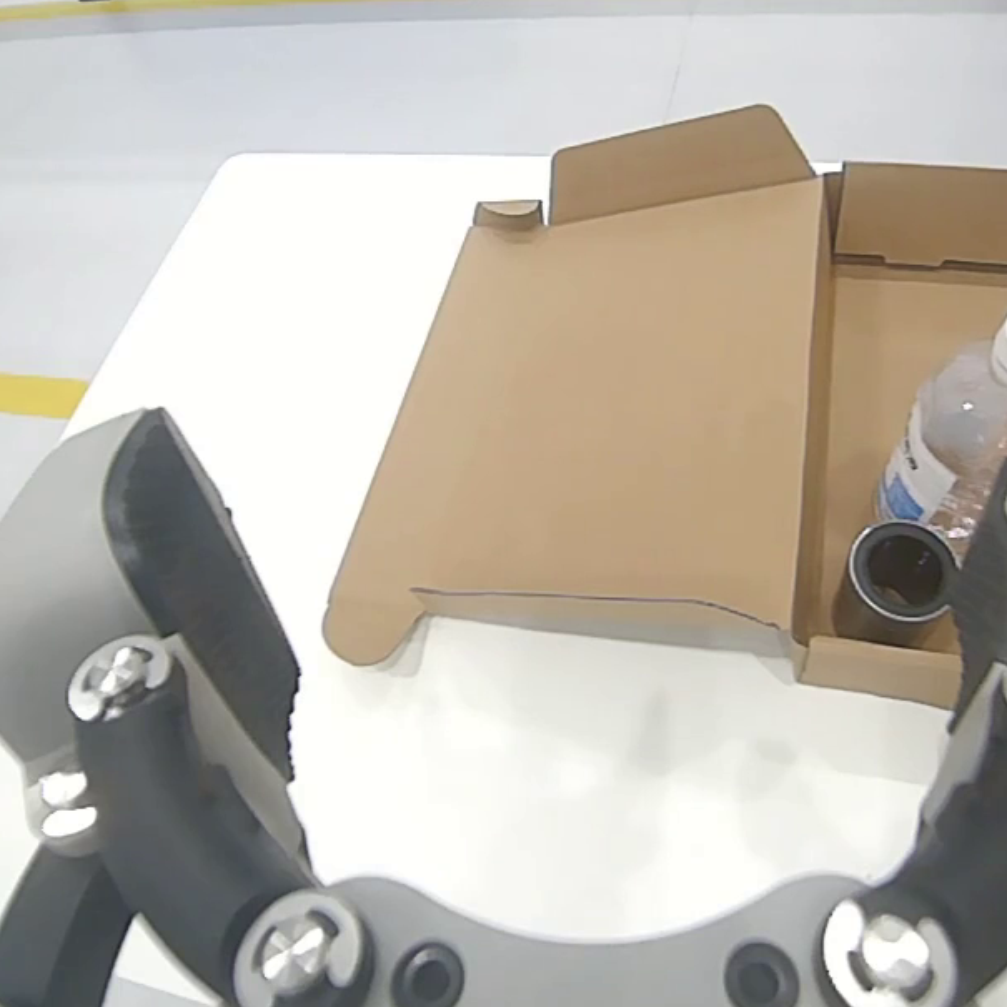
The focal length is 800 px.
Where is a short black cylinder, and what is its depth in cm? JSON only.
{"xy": [896, 588], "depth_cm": 37.8}
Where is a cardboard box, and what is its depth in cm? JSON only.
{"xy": [666, 381], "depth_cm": 47.2}
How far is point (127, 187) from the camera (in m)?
2.041
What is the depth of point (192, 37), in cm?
245.5
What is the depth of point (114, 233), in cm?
193.9
